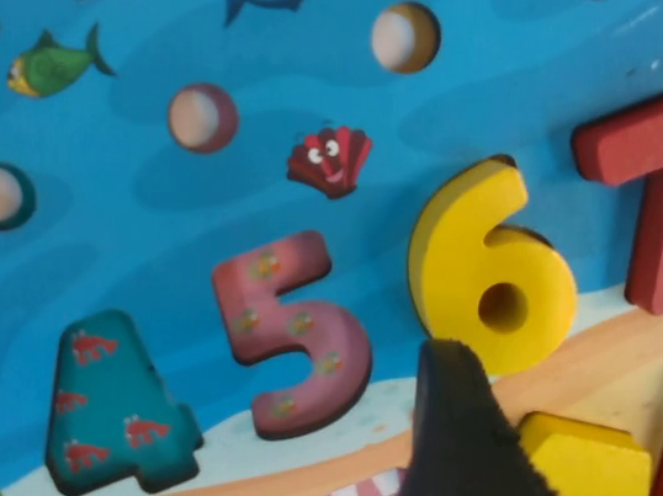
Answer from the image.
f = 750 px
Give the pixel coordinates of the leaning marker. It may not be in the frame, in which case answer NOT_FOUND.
NOT_FOUND
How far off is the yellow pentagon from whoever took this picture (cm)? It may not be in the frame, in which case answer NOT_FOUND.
That's 15.1cm.
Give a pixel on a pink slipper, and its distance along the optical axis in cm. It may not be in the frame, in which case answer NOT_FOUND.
NOT_FOUND
